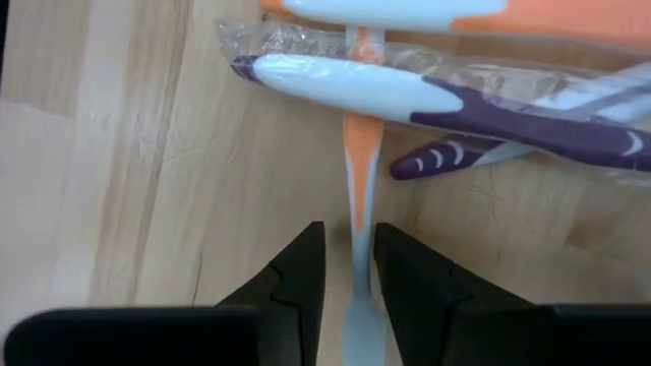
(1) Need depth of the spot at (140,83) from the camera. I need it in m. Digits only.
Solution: 0.127
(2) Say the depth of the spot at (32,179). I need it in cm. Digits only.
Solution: 14.6
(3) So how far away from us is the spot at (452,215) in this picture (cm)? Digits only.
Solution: 10.2
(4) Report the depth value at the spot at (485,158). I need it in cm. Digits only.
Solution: 9.1
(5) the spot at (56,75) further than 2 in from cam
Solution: Yes.
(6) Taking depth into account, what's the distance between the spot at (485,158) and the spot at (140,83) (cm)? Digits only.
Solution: 12.5
